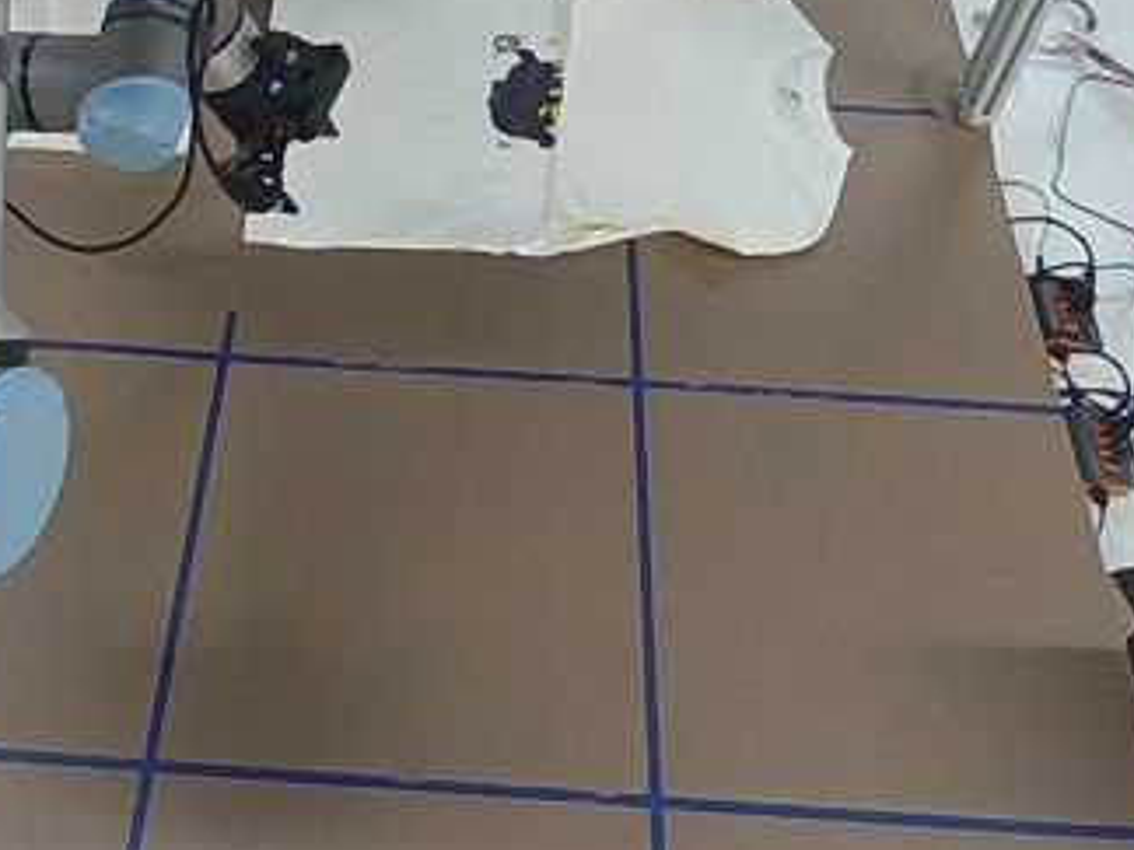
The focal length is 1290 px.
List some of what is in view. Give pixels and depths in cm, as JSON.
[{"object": "reacher grabber stick", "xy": [1069, 40], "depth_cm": 166.4}, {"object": "orange black connector strip", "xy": [1100, 418], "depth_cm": 128.7}]
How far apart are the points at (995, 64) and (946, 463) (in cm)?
46.1
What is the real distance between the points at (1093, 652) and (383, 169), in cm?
81.6
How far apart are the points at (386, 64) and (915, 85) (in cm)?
60.6
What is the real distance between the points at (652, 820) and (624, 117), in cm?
78.1
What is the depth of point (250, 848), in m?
0.98
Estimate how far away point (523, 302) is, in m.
1.30
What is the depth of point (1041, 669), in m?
1.07
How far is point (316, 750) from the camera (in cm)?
103.0
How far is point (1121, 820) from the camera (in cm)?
99.4
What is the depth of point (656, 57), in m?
1.50
